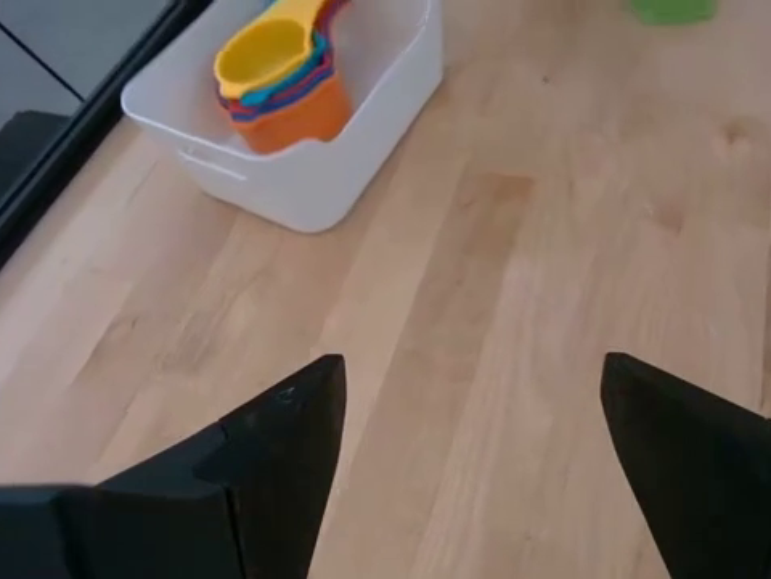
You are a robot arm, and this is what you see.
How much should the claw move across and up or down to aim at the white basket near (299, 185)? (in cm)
9cm left, 1cm up
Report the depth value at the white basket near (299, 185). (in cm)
30cm
